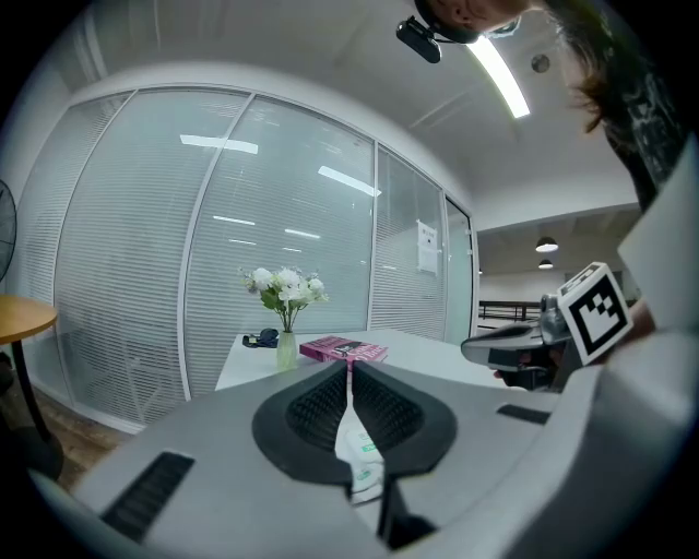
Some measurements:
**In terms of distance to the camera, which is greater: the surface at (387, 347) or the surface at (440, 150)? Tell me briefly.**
I think the surface at (440, 150).

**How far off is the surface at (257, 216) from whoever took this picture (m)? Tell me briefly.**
Approximately 0.80 metres.

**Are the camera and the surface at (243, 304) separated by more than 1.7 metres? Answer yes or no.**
no

